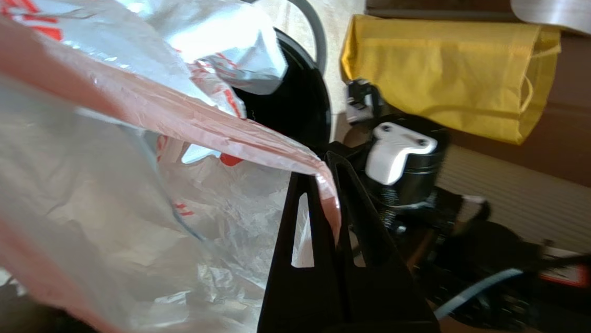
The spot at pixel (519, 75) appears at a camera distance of 52.4 centimeters.
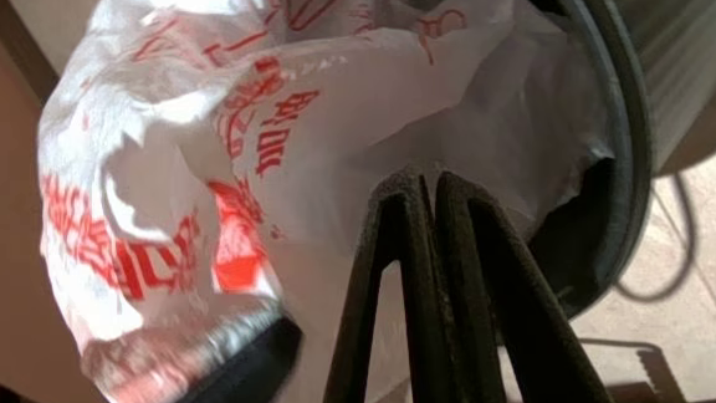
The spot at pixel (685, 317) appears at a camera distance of 64.5 centimeters.
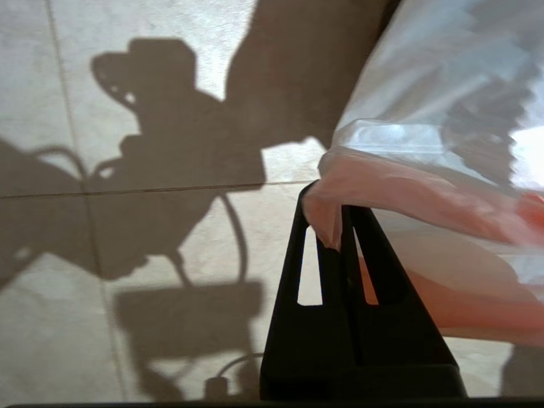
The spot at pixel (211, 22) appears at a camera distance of 31.3 centimeters.
